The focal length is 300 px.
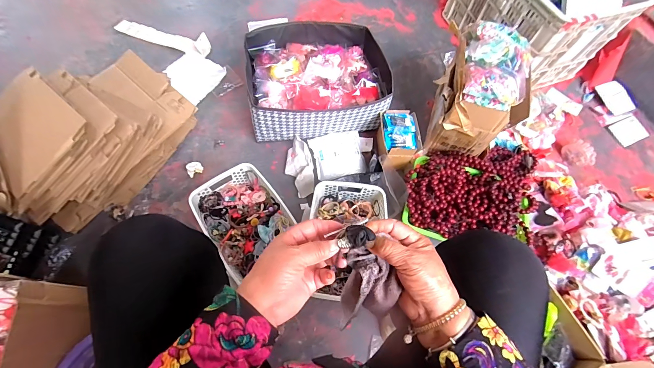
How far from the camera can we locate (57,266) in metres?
0.746

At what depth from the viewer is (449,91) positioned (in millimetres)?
781

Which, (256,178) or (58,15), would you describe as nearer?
(256,178)

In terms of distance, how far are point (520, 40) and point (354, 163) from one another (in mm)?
538

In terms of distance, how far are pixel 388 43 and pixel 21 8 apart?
146.7 cm

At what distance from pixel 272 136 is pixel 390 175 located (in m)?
0.380

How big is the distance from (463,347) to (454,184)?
586 mm

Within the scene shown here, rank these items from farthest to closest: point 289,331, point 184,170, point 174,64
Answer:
point 174,64 > point 184,170 > point 289,331

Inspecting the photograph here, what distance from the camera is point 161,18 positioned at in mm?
1193

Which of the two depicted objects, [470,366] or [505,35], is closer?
[470,366]

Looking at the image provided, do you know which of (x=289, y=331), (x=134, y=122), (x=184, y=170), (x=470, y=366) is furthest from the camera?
(x=184, y=170)

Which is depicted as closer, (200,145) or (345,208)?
(345,208)

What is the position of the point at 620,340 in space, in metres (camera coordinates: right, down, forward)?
(0.703, 0.374, 0.707)

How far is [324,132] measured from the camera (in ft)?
3.059

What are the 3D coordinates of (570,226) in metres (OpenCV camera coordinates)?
(0.665, 0.116, 0.807)

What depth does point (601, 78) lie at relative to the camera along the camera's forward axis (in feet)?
3.758

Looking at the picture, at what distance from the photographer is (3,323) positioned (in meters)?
0.509

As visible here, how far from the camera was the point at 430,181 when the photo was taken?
79.9 cm

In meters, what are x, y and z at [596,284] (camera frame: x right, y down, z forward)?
(0.697, 0.260, 0.764)

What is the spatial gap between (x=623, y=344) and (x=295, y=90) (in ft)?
3.451

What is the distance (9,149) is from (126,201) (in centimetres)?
26.1

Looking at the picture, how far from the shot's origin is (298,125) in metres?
0.856

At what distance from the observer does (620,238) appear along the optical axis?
76.7 centimetres
